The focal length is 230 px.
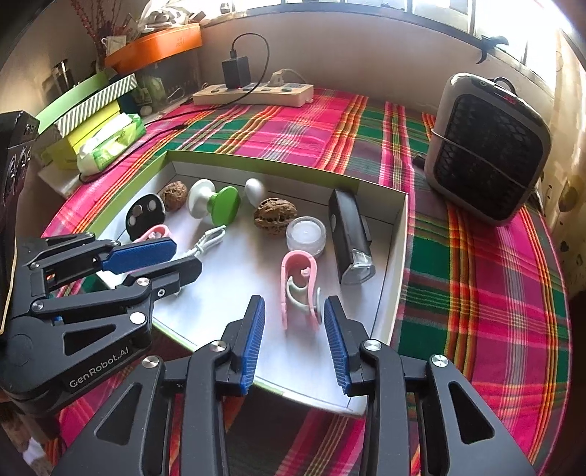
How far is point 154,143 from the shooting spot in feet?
0.99

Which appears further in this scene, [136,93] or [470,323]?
[136,93]

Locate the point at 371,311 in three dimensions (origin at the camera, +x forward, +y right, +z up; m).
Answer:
(0.133, 0.049, -0.046)

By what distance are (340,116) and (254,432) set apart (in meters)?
0.39

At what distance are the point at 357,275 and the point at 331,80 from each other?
0.47 metres

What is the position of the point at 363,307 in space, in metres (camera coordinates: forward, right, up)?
(0.135, 0.045, -0.044)

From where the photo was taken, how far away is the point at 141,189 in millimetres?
191

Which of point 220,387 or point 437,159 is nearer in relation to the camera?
point 220,387

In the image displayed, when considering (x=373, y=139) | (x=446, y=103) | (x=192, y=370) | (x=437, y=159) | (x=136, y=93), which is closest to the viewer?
(x=192, y=370)

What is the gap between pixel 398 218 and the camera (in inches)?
6.18

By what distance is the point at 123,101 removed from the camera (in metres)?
0.38

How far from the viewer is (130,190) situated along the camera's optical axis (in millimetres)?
178

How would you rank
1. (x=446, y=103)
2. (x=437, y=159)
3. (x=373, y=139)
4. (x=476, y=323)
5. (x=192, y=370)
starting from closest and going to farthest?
1. (x=192, y=370)
2. (x=476, y=323)
3. (x=446, y=103)
4. (x=437, y=159)
5. (x=373, y=139)

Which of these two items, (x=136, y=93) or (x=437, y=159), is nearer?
(x=437, y=159)

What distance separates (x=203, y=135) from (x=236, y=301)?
0.26 metres

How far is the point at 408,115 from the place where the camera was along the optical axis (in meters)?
0.34

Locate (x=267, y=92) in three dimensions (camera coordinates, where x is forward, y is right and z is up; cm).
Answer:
(33.8, -4.4, 25.3)

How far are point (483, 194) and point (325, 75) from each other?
421 millimetres

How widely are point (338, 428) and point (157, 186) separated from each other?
0.26 meters

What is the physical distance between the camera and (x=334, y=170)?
0.728ft

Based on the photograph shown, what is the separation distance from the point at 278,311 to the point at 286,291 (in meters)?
0.02

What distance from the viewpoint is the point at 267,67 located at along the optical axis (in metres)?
0.43

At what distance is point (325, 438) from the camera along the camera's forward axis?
0.09m
